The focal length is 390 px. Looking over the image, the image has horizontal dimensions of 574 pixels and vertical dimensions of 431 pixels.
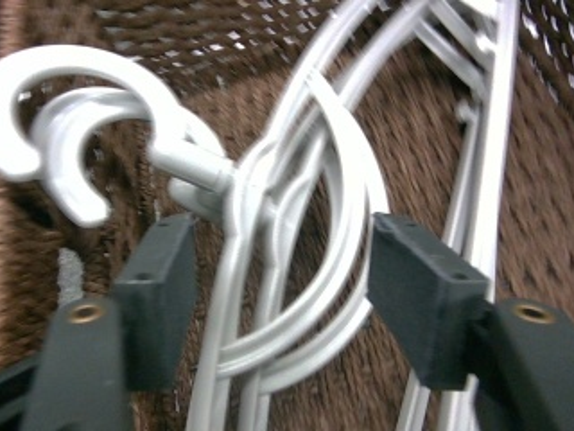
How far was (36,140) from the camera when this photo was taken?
0.12 metres

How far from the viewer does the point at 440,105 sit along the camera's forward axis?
24.1 centimetres

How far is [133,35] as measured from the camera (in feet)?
0.72

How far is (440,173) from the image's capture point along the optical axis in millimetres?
223

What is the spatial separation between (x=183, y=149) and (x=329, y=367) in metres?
0.12

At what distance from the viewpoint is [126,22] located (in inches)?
8.31

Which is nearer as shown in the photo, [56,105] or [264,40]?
[56,105]

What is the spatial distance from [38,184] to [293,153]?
96mm

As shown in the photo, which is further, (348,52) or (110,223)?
(348,52)

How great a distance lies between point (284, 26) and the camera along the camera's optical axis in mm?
243

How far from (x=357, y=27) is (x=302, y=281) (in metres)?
0.17

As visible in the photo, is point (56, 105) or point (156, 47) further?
point (156, 47)

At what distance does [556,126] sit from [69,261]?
25.5 centimetres

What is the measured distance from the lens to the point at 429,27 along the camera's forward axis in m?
0.22

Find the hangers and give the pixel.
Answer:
[293, 223]

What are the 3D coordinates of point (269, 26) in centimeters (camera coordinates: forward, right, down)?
(24.0, -1.1, -11.7)

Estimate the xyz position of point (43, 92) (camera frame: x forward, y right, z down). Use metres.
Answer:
(0.132, -0.088, -0.044)

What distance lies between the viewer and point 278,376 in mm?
143
